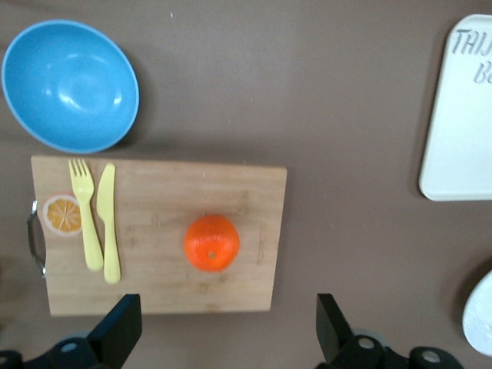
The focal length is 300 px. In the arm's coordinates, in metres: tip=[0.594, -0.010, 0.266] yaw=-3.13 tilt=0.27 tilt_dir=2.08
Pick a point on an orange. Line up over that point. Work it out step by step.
Orange: at (212, 237)
Where the gripper would land: (215, 174)
Offset right in the image ~ -0.010 m
Offset up in the image ~ -0.066 m
Image right, in the arm's axes = (cos(yaw), sin(yaw)) = (cos(-3.13), sin(-3.13)) = (-1.000, -0.012)
Image up, in the arm's axes = (-sin(yaw), cos(yaw)) = (0.012, -1.000)
Move = offset right * image right + offset up * image up = -0.010 * (-1.000, -0.012) + (-0.066) * (0.012, -1.000) = (0.009, 0.066) m
Goal = tip + move = (0.594, -0.010) + (0.009, 0.066) = (0.603, 0.056) m
Length of the move = sqrt(0.009**2 + 0.066**2) = 0.067 m
Lined up before moving (within 0.02 m)? 0.067 >= 0.02, so no
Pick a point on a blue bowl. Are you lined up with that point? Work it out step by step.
Blue bowl: at (71, 86)
Where the gripper would land: (215, 174)
Offset right in the image ~ -0.165 m
Offset up in the image ~ 0.117 m
Image right, in the arm's axes = (cos(yaw), sin(yaw)) = (cos(-3.13), sin(-3.13)) = (-1.000, -0.012)
Image up, in the arm's axes = (-sin(yaw), cos(yaw)) = (0.012, -1.000)
Move = offset right * image right + offset up * image up = -0.165 * (-1.000, -0.012) + 0.117 * (0.012, -1.000) = (0.166, -0.115) m
Goal = tip + move = (0.594, -0.010) + (0.166, -0.115) = (0.760, -0.125) m
Length of the move = sqrt(0.166**2 + (-0.115)**2) = 0.202 m
Lined up (within 0.02 m)? 0.202 >= 0.02, so no
